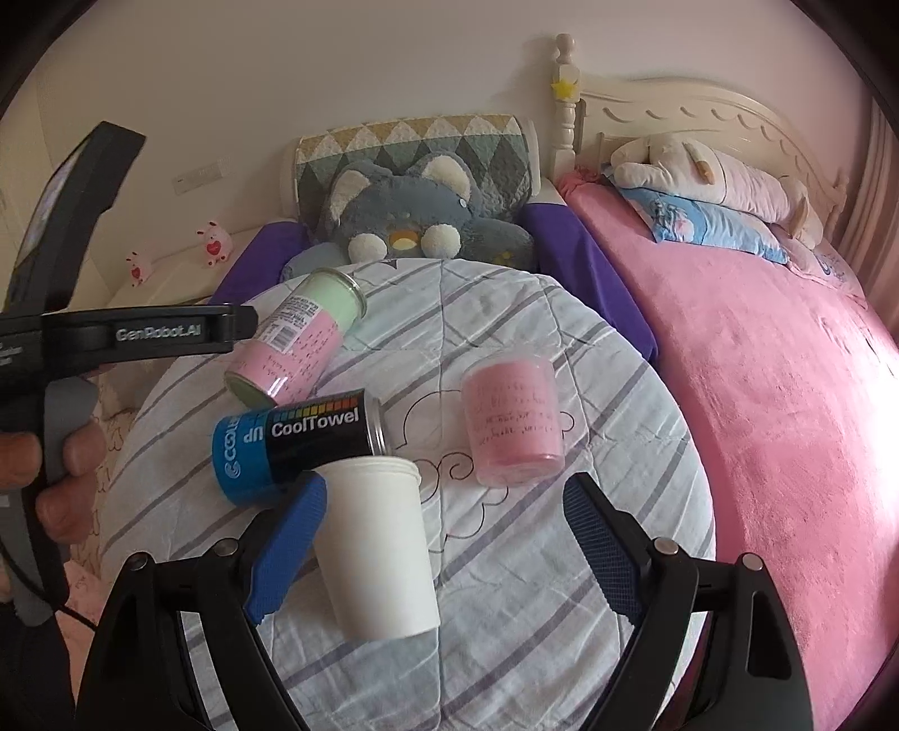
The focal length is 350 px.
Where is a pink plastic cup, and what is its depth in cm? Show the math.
Position in the image: (510, 399)
Opposite edges: (466, 425), (558, 414)
Size in pixels = sqrt((558 - 466)^2 + (425 - 414)^2) = 93 px
True size: about 5.6 cm
Distance = focal length * true size / size in pixels = 350 * 5.6 / 93 = 21.1 cm
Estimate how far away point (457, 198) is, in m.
0.78
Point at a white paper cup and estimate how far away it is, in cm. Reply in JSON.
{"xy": [369, 539], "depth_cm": 15.5}
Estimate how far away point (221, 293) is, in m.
0.66
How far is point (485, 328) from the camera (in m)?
0.32
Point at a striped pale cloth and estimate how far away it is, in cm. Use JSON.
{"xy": [529, 640], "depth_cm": 15.7}
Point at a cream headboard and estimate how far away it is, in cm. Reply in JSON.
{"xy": [600, 112], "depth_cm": 75.0}
